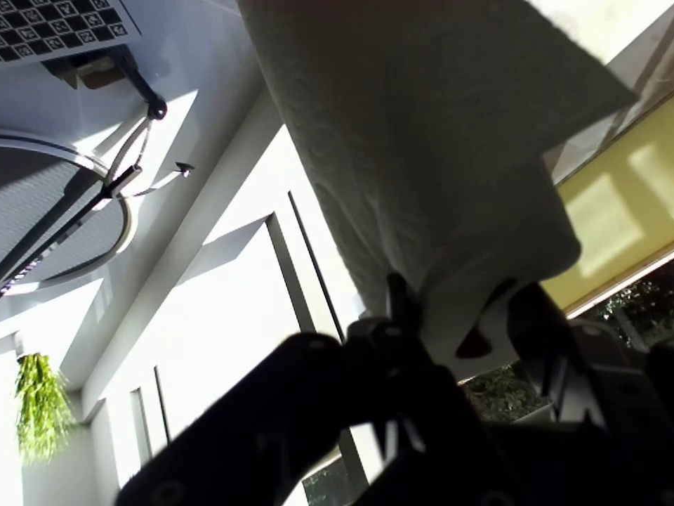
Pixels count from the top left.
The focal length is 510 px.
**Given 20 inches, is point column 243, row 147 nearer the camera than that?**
no

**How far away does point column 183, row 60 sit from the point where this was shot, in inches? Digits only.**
31.9

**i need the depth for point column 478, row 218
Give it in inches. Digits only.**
5.4

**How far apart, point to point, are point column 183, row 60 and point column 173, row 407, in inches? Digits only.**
45.0

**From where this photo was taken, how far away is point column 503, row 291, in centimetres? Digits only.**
15.1

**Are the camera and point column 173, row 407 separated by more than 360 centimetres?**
no

